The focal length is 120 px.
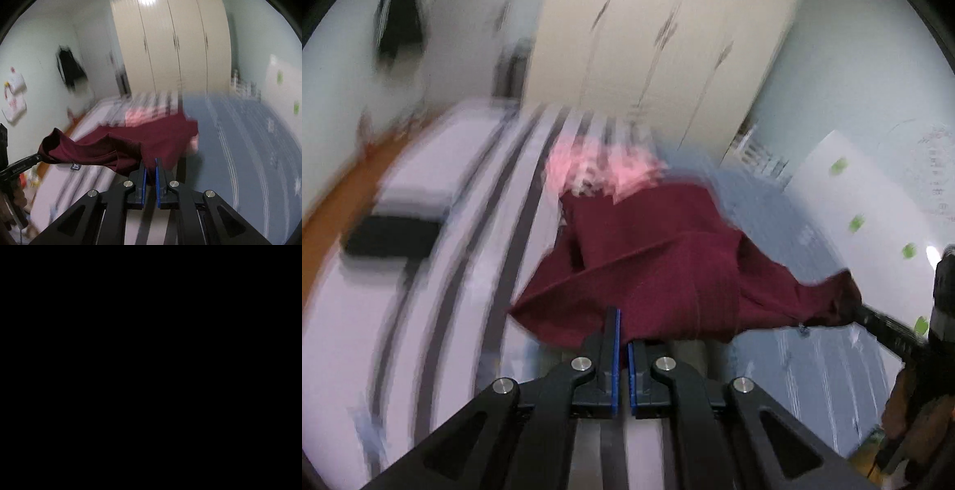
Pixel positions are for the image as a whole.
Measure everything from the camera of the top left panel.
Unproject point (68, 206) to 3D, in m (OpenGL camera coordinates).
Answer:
(-0.423, -0.390, -0.385)

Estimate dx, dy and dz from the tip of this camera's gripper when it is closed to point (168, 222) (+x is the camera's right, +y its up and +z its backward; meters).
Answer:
(0.060, -0.295, -0.194)

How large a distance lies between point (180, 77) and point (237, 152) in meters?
1.321

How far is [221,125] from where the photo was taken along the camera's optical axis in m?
0.666

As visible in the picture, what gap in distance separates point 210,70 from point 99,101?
252.1 cm

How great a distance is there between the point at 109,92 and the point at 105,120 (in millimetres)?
1775

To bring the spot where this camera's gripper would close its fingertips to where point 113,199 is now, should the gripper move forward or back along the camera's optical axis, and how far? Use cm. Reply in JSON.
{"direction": "back", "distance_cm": 6.6}

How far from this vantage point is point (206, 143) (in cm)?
58.7

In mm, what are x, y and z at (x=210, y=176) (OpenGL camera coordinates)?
(258, -201, -438)

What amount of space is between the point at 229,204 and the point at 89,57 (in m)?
3.014

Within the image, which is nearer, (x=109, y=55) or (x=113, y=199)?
(x=113, y=199)

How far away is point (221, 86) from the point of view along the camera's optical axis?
1.402 m

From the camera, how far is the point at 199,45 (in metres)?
1.125

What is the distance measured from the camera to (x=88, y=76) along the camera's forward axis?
224.8cm

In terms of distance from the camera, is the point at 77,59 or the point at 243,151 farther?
the point at 77,59

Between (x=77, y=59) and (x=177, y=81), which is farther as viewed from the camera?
(x=77, y=59)

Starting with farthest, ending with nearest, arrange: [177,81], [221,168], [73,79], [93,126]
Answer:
[73,79] > [177,81] > [93,126] > [221,168]

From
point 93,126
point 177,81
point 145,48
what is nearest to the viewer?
point 93,126

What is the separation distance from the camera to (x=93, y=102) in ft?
8.565

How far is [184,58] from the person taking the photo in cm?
129.7

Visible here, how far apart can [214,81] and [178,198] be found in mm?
1767

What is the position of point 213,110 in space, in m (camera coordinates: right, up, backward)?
(0.489, 0.156, -0.810)

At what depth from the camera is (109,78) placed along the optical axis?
222.4 cm

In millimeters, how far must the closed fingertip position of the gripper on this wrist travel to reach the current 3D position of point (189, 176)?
409

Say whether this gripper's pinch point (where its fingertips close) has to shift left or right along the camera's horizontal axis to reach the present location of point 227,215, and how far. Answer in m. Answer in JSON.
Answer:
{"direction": "right", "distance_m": 0.045}

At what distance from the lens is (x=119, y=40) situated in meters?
1.231

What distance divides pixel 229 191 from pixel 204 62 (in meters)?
1.537
